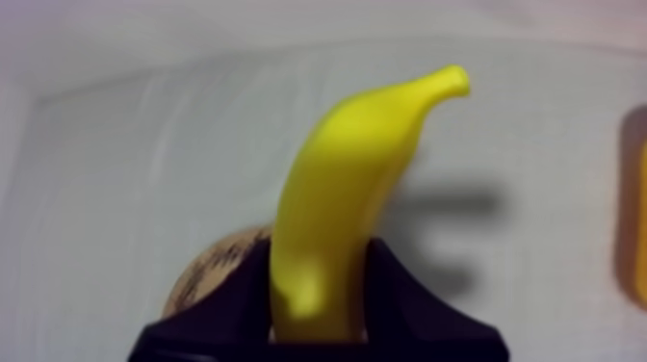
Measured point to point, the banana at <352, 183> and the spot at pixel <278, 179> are 11 inches apart.
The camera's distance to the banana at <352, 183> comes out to 5 inches.
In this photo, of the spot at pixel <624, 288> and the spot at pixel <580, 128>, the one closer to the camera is the spot at pixel <624, 288>.
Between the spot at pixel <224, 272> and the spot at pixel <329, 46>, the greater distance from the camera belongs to the spot at pixel <329, 46>.
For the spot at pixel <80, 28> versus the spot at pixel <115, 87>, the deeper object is the spot at pixel <115, 87>.
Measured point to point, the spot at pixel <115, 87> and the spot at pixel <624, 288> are 29 inches apart.
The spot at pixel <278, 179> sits 16 inches from the camera.
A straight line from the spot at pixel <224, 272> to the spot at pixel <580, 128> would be 16 inches long.
